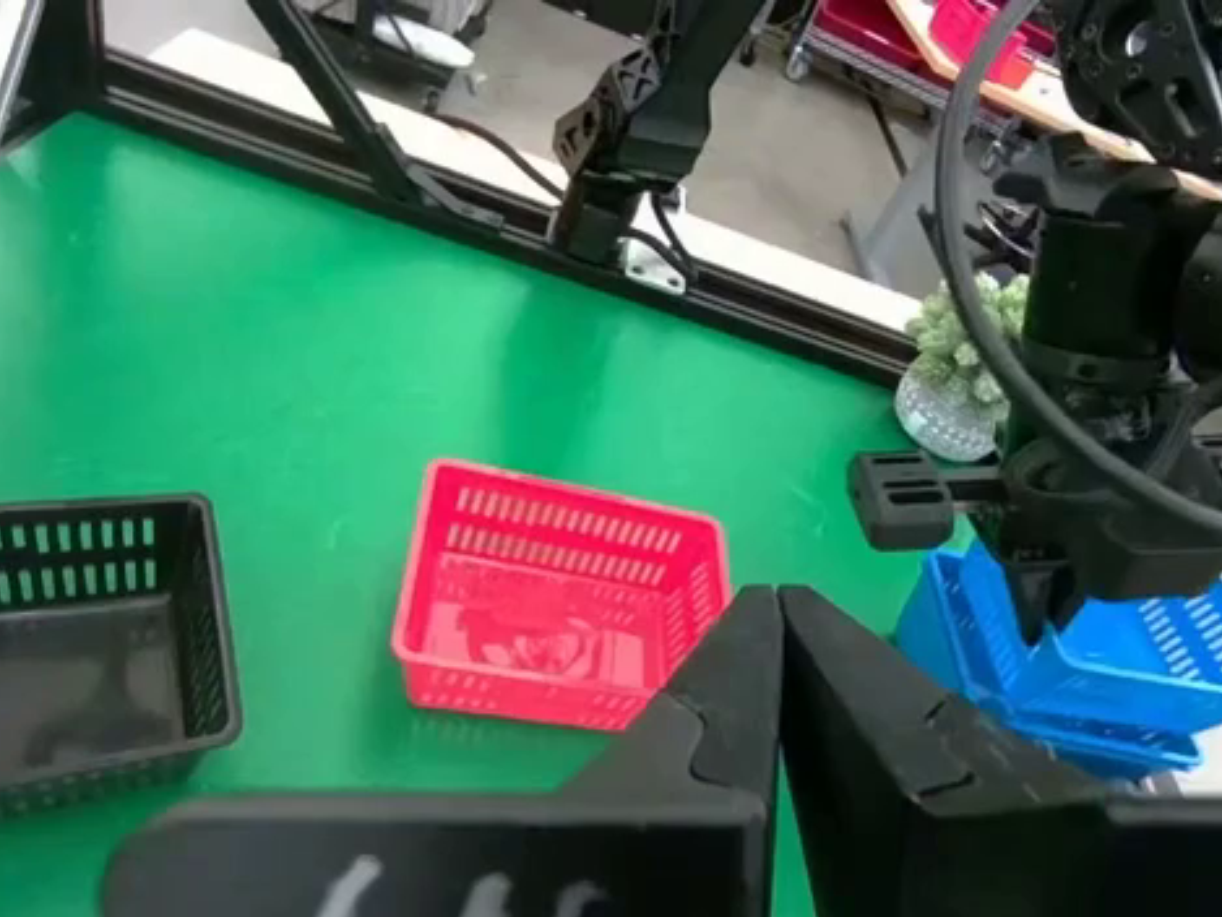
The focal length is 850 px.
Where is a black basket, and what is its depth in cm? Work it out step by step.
Position in the image: (42, 623)
Opposite edges: (32, 506), (49, 803)
Span in the image = √((49 - 32)² + (803 - 506)²) = 297 px
Real span ≈ 10.7 cm
Distance from the camera = focal length · real span / span in the image = 850 · 10.7 / 297 = 30.6 cm
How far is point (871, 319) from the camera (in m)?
0.778
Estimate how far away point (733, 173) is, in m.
3.043
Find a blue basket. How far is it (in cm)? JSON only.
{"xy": [1147, 642], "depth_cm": 49.6}
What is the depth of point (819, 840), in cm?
8.3
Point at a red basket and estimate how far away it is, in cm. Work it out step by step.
Position in the image: (564, 597)
Opposite edges: (538, 720), (588, 491)
Span in the image = √((588 - 538)² + (720 - 491)²) = 234 px
Real span ≈ 11.2 cm
Distance from the camera = focal length · real span / span in the image = 850 · 11.2 / 234 = 40.7 cm
